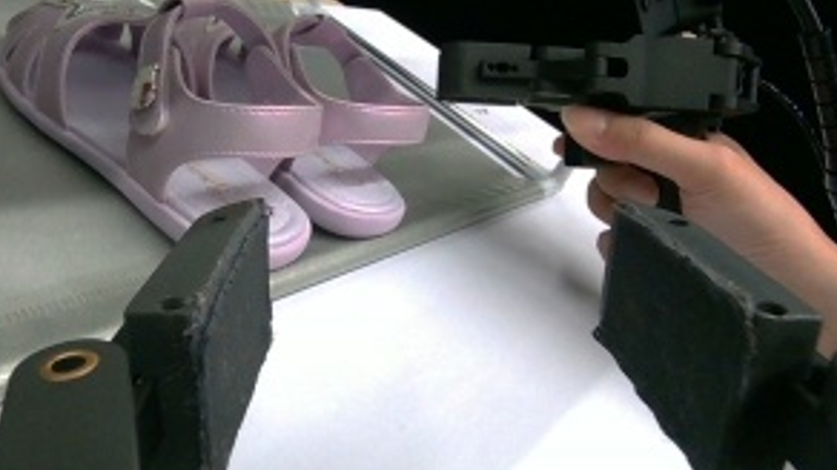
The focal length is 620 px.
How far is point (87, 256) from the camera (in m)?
0.206
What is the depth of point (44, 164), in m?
0.234
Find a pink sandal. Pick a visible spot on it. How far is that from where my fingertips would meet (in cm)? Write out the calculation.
Where the fingertips would meet: at (437, 245), depth ≈ 11.4 cm
Pink sandal: at (159, 90), depth ≈ 20.3 cm
Forward = object depth - fingertip depth = 20.3 - 11.4 = 8.9 cm
Right of the fingertips ≈ -8.3 cm
Down from the fingertips ≈ -4.5 cm
Straight-line distance = √(forward² + right² + down²) = √(8.9² + (-8.3)² + (-4.5)²) = 13.0 cm
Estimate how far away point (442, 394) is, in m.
0.227
